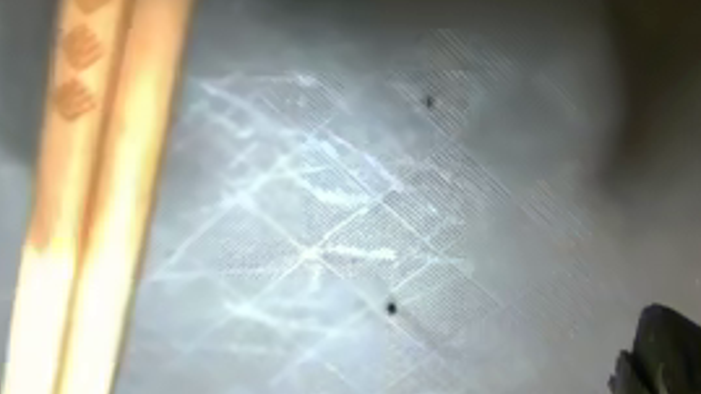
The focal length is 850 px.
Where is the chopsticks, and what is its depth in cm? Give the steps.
Position in the image: (121, 3)
Opposite edges: (53, 65), (175, 90)
Size in the image = √((175 - 53)² + (90 - 65)²) = 125 px
Real size ≈ 1.5 cm
Distance = focal length × real size / size in the image = 850 × 1.5 / 125 = 10.2 cm
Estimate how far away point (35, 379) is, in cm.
12.5
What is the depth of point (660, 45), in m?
0.103
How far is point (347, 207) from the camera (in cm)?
11.4
